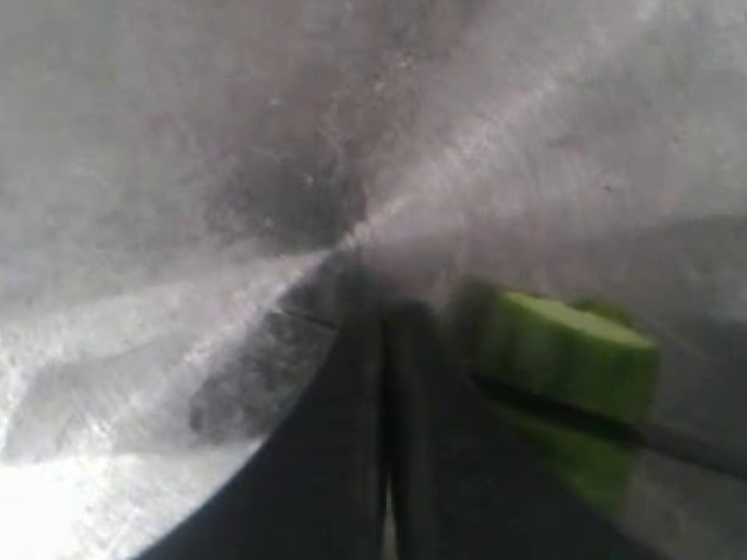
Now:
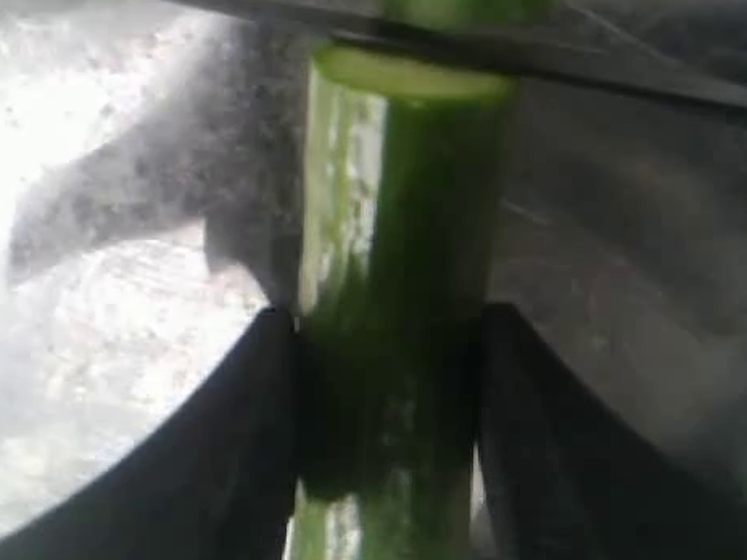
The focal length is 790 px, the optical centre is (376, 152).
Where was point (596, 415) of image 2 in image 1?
on the gripper
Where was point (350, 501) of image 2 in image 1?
out of view
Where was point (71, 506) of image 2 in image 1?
on the gripper
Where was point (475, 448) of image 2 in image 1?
on the gripper
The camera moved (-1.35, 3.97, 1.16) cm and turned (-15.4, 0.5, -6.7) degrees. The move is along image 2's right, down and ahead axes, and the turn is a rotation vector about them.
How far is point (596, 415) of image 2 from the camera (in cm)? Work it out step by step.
Match in image 1: it moves with the camera, so can't triangulate
Depth ≈ 8.5 cm
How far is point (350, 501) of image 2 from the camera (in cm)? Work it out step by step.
Match in image 1: out of view, so can't triangulate
Depth ≈ 9.8 cm
